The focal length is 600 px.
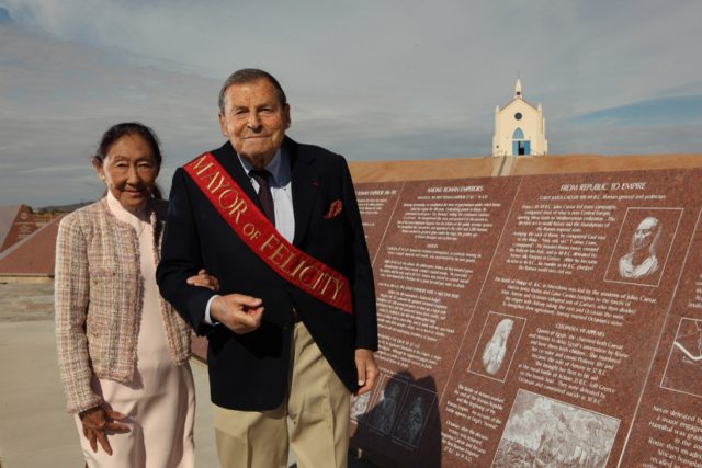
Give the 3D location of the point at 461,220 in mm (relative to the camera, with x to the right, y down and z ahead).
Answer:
(698, -83, 3773)

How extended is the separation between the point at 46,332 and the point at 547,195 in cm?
705

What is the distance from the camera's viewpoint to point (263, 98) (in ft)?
5.90

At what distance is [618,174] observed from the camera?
3.10m

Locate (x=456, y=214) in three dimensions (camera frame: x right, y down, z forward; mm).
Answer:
(681, -127, 3838)

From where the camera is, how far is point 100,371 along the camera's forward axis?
82.0 inches

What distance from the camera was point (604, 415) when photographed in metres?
2.56

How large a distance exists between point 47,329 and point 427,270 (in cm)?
647

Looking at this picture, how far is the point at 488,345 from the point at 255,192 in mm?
1753

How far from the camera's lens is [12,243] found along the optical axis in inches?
632

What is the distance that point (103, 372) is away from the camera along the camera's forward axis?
208 centimetres

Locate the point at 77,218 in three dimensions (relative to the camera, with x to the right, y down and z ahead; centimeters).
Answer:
(-96, -5, 210)

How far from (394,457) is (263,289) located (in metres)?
1.81

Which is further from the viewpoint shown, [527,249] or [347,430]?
[527,249]

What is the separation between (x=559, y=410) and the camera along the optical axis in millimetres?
2676

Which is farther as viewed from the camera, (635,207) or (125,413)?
(635,207)

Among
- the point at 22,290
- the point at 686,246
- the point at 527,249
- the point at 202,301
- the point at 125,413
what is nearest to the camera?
the point at 202,301

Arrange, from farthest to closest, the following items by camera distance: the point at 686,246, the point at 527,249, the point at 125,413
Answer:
the point at 527,249, the point at 686,246, the point at 125,413

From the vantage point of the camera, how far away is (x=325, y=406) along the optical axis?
6.32ft

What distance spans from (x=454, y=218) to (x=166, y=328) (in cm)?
218

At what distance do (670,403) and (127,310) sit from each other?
7.04 ft

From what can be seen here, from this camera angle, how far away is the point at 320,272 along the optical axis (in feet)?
6.25

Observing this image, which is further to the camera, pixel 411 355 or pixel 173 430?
pixel 411 355
